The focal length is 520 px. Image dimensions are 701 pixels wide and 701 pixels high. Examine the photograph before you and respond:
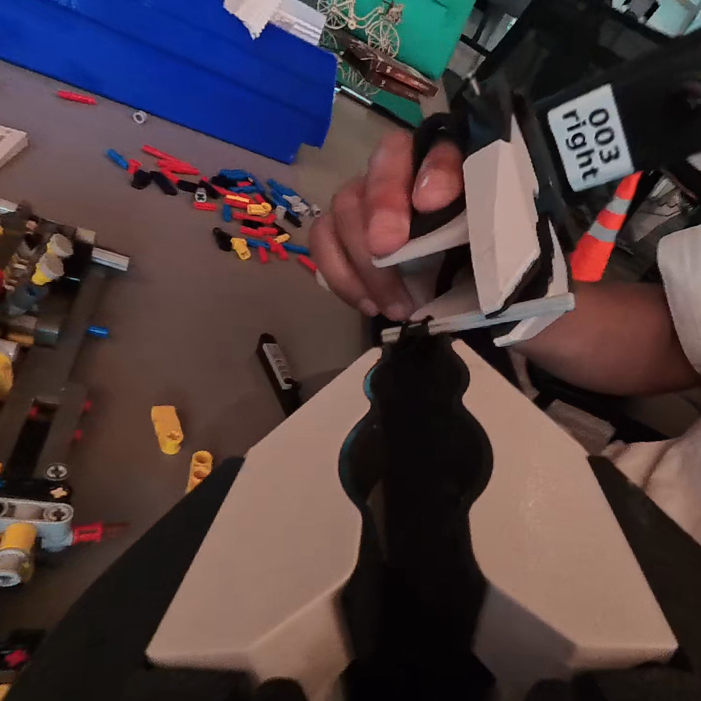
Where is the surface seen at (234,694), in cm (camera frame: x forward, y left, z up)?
(5.8, 1.3, -4.0)

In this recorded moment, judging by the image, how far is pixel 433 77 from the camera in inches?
52.49

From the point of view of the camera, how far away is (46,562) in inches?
7.03

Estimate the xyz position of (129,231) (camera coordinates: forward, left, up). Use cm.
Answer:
(34.1, 12.6, 6.6)

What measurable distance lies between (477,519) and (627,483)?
0.093ft

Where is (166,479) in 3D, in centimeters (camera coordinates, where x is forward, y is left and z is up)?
(21.8, 7.2, -5.4)

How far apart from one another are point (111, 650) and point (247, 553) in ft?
0.064

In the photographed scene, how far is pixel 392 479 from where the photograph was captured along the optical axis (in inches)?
9.48

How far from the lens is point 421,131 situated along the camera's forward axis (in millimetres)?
204

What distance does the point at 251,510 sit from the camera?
3.34 inches

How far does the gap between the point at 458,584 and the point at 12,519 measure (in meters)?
0.150

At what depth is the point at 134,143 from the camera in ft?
1.414

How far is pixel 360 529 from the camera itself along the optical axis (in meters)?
0.078

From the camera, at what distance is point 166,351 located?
0.900 ft

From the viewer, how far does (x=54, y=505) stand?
167 millimetres
